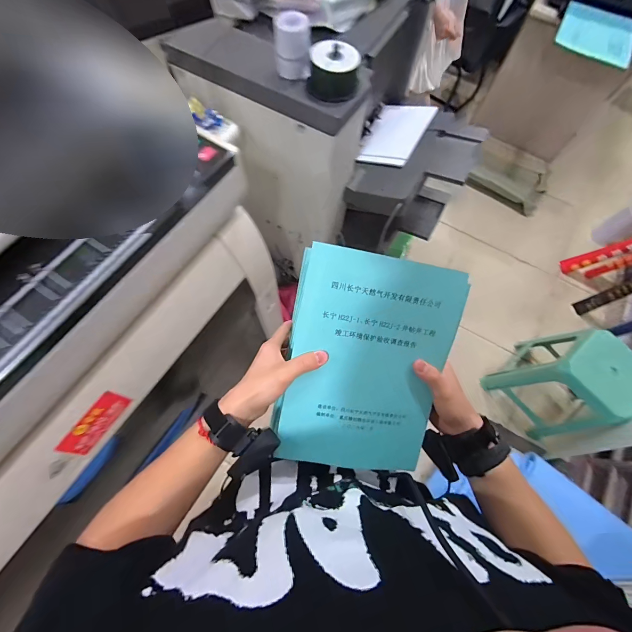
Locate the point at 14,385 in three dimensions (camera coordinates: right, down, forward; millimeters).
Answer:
(-464, 106, 469)

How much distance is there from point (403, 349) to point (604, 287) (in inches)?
98.34

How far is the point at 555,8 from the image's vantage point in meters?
1.582

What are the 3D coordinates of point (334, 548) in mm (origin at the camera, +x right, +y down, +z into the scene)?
(14, 177, 233)

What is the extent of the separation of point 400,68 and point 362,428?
1413 millimetres

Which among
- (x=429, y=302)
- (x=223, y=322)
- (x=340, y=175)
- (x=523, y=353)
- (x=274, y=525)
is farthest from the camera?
(x=523, y=353)

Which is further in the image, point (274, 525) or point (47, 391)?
point (47, 391)

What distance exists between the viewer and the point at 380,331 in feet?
1.324

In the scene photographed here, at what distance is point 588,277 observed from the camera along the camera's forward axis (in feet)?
6.789

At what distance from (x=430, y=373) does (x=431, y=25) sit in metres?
1.509

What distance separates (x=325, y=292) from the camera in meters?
0.385

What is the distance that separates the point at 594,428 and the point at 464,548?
1616 millimetres

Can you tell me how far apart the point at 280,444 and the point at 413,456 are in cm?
19.2

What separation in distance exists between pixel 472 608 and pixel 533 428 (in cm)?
174.3

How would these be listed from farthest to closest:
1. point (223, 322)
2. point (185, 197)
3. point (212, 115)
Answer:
point (223, 322)
point (212, 115)
point (185, 197)

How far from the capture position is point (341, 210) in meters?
1.217

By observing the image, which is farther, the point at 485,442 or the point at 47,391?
the point at 47,391

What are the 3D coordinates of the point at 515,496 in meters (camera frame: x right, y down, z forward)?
(0.258, 0.234, 0.395)

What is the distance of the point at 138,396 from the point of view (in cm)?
75.5

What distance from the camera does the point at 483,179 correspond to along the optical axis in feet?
6.912

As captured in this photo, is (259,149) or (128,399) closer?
(128,399)

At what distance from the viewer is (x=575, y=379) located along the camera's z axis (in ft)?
3.947

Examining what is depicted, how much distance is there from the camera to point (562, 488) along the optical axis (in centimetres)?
102.8
